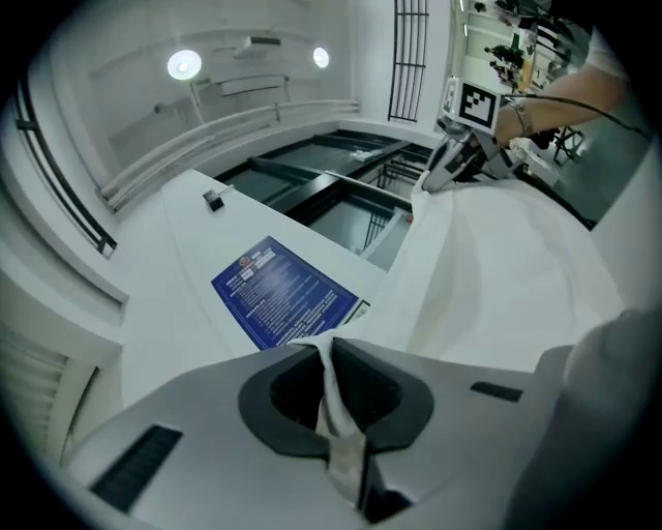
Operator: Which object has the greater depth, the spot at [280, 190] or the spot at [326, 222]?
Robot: the spot at [280, 190]
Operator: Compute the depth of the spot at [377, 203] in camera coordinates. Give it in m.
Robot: approximately 1.40 m
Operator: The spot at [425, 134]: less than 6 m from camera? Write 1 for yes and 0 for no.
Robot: 1
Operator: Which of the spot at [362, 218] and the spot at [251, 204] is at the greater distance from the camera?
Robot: the spot at [362, 218]
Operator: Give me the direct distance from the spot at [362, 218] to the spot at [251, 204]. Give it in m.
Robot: approximately 0.90 m
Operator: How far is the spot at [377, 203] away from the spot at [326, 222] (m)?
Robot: approximately 0.53 m
